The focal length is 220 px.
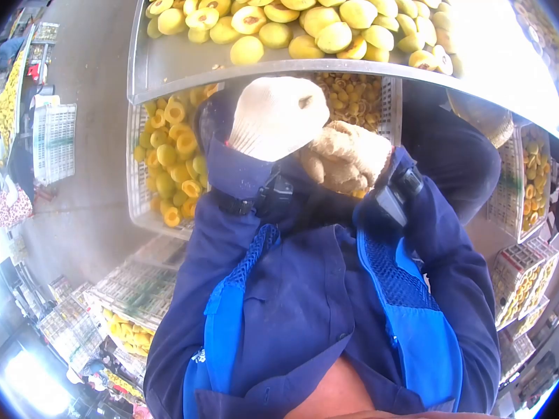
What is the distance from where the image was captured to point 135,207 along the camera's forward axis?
0.668 metres

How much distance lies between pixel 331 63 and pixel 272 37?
12.2 centimetres

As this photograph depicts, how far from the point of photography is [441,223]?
251mm

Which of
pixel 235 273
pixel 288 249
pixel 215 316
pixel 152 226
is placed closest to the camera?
pixel 215 316

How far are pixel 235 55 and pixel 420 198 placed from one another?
1.341 feet

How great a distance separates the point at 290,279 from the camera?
24.5 centimetres

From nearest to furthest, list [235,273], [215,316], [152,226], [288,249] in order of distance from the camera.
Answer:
[215,316], [235,273], [288,249], [152,226]

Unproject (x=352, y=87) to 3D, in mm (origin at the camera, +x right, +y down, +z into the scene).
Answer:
(217, -360, 539)

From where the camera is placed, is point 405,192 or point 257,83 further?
point 405,192

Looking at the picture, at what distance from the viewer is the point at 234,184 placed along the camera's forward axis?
23.7 cm

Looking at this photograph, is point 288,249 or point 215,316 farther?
point 288,249

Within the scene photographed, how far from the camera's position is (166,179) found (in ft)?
2.200

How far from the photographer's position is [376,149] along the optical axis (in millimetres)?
261

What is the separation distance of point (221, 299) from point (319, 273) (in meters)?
0.128

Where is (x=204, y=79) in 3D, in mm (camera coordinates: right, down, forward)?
(-135, -231, 317)

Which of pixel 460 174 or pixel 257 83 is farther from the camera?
pixel 460 174

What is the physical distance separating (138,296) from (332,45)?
2.616ft

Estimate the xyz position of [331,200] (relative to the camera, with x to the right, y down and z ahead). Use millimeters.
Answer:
(98, -17, 397)

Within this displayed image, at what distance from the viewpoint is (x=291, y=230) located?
38.1cm

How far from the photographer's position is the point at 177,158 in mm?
611

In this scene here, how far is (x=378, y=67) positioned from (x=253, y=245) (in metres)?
0.361

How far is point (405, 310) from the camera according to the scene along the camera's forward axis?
0.599 ft

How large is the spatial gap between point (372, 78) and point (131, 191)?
0.885 m
